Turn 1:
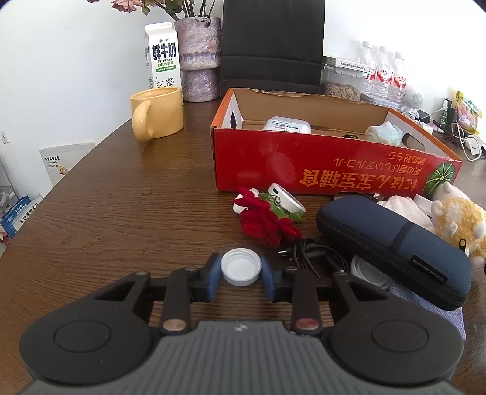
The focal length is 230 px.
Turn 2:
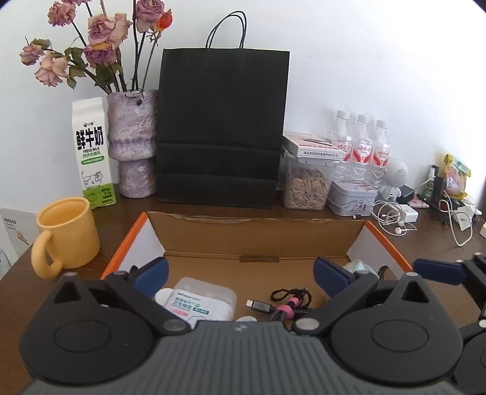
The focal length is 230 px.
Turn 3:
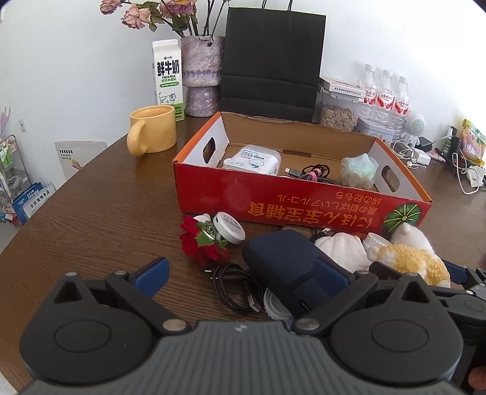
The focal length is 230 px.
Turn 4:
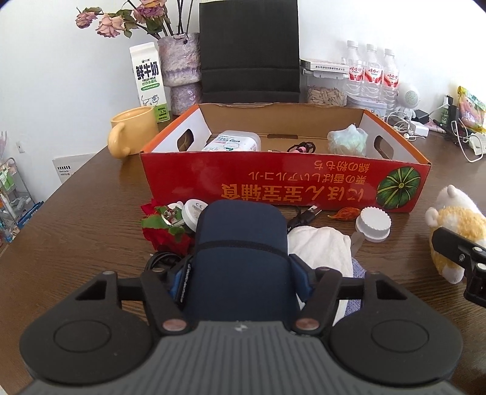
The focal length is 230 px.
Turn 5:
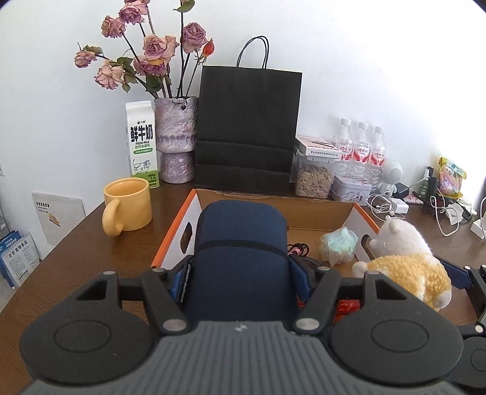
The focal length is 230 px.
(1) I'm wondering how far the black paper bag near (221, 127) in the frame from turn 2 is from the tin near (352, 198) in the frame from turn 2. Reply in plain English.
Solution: About 0.316 m apart.
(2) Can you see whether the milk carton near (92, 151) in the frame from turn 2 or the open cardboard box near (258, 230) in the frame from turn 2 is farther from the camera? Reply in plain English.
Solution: The milk carton lies farther out.
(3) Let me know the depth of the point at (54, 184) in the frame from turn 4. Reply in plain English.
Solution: It's about 1.035 m away.
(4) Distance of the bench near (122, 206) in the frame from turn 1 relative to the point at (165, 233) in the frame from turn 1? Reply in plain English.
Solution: My estimate is 0.073 m.
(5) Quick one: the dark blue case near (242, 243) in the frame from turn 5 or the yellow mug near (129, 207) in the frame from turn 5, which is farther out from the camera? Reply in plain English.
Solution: Farther: the yellow mug
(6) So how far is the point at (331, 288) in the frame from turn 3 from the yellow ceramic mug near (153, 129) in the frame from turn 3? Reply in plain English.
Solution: Roughly 0.401 m in a straight line.
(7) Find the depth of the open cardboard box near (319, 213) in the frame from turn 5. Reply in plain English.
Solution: That's 0.438 m.
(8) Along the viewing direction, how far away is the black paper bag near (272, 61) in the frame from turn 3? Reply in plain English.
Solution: It's roughly 0.492 m from the lens.
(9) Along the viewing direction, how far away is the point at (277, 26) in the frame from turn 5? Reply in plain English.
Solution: It's about 0.508 m away.
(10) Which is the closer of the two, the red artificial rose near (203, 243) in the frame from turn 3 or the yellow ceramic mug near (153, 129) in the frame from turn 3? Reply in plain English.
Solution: The red artificial rose is closer.
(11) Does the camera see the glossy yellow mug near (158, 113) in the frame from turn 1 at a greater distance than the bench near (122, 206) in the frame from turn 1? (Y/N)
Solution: Y
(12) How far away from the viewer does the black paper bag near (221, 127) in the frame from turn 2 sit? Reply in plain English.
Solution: It's 0.423 m away.
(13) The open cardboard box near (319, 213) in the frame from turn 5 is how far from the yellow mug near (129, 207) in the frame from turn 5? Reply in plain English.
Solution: About 0.366 m, straight-line.
